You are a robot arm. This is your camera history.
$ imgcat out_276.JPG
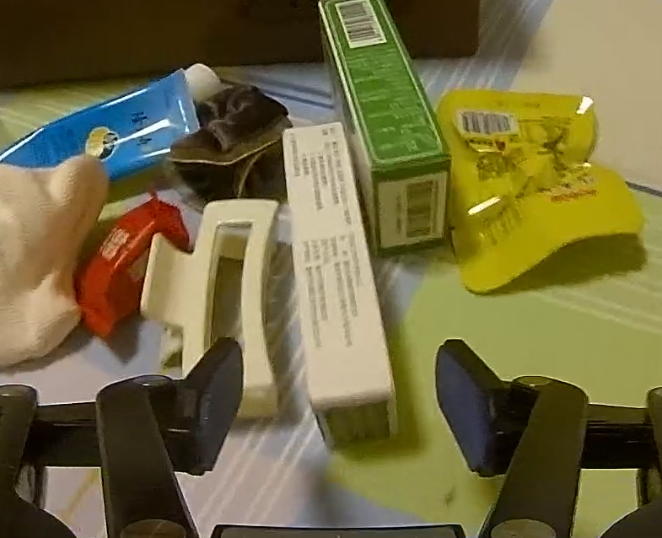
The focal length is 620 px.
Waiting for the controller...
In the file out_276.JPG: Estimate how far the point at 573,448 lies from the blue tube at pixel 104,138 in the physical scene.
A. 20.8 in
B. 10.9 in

B

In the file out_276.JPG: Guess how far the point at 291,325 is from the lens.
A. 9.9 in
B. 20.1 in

A

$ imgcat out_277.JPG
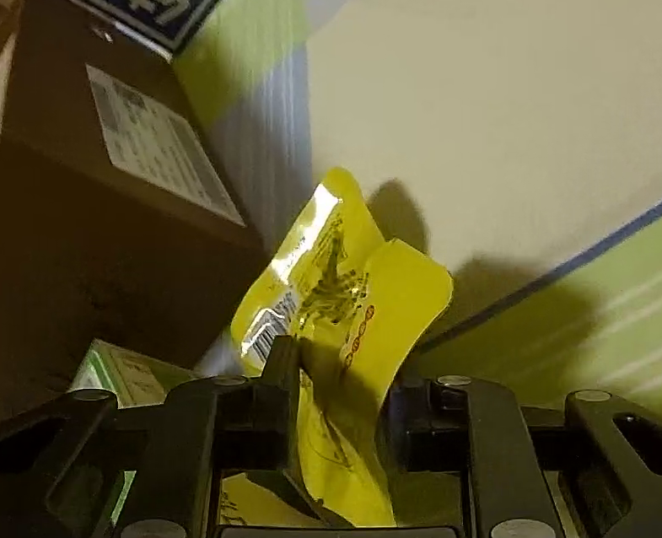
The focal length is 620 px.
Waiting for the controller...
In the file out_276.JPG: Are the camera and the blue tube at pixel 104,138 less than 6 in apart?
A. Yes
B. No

B

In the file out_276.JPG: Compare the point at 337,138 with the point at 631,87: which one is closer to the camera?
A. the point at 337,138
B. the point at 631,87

A

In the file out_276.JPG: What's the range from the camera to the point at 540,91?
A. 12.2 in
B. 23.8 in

A

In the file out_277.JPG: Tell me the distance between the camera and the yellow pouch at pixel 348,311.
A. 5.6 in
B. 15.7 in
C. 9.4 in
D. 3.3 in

A

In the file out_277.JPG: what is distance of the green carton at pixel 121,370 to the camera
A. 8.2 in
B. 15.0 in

A

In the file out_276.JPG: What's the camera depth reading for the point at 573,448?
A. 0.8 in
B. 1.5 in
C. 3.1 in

C

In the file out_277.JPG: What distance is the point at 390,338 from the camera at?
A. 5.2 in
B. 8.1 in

A

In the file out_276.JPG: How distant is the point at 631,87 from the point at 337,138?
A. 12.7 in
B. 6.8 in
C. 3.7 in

B

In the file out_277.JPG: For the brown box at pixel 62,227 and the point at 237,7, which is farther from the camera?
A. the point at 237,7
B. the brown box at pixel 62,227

A

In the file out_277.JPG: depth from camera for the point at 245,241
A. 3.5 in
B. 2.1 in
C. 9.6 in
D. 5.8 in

C

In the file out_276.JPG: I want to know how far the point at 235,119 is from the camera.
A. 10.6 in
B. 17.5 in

A

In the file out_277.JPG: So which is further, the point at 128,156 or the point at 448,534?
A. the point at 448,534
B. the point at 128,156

B

